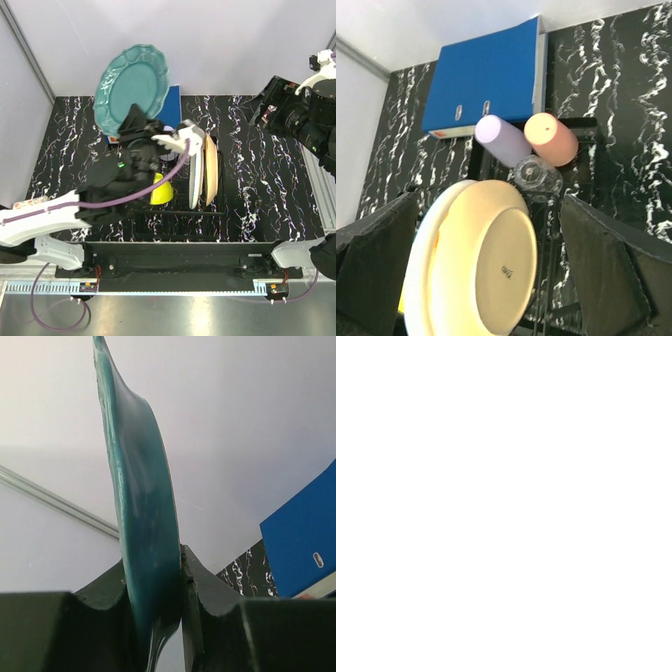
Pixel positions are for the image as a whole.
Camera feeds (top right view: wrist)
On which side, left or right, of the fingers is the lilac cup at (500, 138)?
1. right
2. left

1

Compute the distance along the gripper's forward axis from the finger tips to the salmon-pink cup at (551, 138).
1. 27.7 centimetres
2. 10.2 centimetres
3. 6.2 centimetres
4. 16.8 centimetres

1

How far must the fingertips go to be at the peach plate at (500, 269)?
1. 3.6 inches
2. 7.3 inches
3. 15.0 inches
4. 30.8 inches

2

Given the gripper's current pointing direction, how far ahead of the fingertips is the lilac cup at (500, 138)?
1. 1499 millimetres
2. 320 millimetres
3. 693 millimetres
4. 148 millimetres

2

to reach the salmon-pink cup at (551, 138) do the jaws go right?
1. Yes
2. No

1

